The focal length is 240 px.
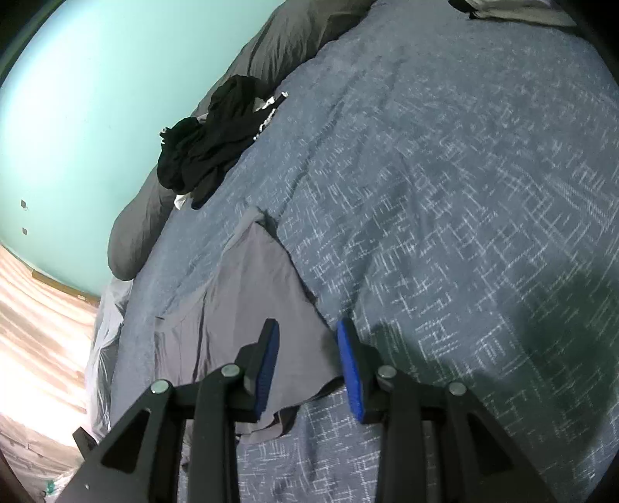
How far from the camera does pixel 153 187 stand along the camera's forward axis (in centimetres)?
81.9

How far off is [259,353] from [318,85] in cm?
50.9

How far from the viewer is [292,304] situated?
18.7cm

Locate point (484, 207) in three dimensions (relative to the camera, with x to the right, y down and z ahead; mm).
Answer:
(103, -34, 108)

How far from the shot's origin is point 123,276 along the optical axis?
1021 millimetres

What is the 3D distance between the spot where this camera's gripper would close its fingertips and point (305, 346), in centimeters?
3.9

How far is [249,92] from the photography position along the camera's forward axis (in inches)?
23.47

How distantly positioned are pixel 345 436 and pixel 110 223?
5.410 ft

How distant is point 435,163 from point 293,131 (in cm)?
28.2

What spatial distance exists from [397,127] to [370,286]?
155 millimetres

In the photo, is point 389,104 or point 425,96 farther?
point 389,104

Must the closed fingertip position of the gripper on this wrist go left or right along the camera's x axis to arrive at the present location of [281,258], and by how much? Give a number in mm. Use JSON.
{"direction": "left", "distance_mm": 26}

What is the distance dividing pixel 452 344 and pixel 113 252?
1.384 metres

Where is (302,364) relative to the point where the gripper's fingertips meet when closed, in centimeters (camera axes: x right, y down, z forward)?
(-0.5, 3.3, 2.6)

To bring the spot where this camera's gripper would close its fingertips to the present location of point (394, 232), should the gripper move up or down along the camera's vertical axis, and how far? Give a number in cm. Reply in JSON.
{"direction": "up", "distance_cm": 5.9}

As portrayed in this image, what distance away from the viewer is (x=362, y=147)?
0.211m

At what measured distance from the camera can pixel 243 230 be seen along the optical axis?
0.275 meters

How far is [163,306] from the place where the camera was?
0.451 m

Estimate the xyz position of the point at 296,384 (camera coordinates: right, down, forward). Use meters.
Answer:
(-0.008, 0.082, 0.150)

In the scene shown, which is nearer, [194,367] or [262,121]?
[194,367]

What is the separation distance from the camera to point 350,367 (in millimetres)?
87

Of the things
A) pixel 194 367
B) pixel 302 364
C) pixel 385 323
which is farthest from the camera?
pixel 194 367

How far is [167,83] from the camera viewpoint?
701 millimetres

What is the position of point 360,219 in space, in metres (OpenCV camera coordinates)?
(0.040, -0.035, 0.178)

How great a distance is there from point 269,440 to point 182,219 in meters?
0.704

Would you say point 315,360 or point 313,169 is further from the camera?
point 313,169

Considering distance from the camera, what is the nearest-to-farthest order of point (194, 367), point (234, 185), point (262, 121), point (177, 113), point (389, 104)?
point (389, 104) → point (194, 367) → point (234, 185) → point (262, 121) → point (177, 113)
